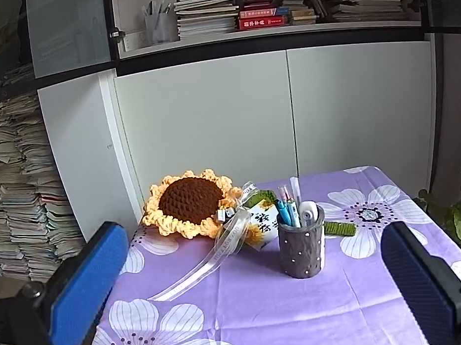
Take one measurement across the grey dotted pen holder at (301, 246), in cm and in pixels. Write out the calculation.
Actual size ≈ 6.6 cm
Opposite edges: (278, 242), (324, 242)
Size in the image = 324 − 278 = 46 px
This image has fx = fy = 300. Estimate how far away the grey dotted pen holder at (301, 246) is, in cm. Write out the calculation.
Distance = focal length × actual size ÷ size in the image = 300 × 6.6 ÷ 46 = 43.0 cm
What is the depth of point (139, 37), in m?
0.876
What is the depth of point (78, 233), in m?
0.989
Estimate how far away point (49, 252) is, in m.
1.005
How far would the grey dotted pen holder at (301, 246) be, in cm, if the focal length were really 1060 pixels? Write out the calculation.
Distance = focal length × actual size ÷ size in the image = 1060 × 6.6 ÷ 46 = 152.1 cm
